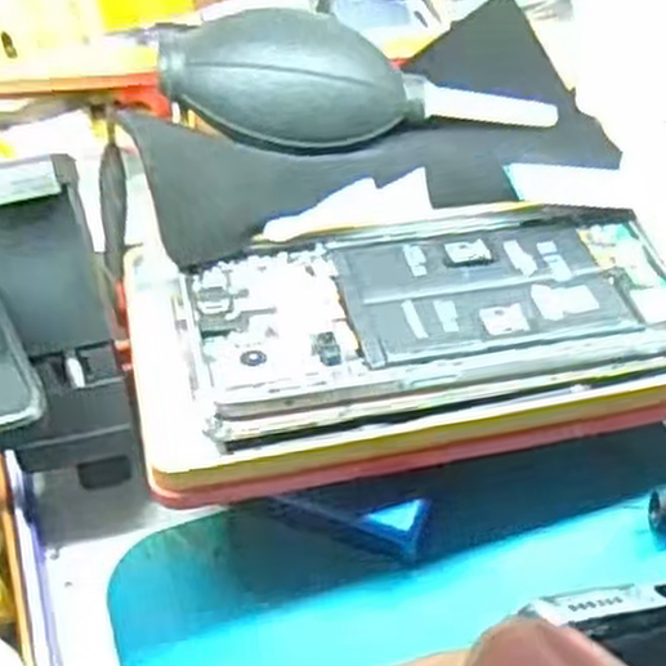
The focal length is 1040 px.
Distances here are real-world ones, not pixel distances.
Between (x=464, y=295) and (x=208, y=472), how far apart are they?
10.1 centimetres

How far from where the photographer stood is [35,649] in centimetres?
29.0

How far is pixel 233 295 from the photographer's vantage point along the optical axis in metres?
0.34

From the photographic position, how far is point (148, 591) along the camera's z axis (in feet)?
1.01

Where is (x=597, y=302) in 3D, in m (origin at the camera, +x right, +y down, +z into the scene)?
(0.085, -0.010, 0.331)

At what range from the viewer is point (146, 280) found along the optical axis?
35.0 cm

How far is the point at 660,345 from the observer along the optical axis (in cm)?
32.2

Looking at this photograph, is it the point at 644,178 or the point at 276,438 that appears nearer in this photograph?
the point at 276,438

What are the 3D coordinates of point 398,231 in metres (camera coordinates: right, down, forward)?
(0.023, -0.035, 0.364)

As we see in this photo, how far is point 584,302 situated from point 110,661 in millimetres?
182

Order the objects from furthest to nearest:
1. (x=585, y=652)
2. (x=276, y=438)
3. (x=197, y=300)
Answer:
(x=197, y=300), (x=276, y=438), (x=585, y=652)

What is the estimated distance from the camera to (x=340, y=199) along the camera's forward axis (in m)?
0.35

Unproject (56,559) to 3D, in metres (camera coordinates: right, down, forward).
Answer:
(-0.084, 0.069, 0.322)

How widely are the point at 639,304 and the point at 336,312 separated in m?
0.10

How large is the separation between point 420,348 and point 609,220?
0.10 m

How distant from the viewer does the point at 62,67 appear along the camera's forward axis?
0.37m

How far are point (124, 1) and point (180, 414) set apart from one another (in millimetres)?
117

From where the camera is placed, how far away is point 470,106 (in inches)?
15.30

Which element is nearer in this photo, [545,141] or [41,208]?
[41,208]

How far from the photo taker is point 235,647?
0.30m

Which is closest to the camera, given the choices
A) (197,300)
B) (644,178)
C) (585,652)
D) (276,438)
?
(585,652)

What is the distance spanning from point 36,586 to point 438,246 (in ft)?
0.55

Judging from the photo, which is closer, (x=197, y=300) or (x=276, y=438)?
(x=276, y=438)
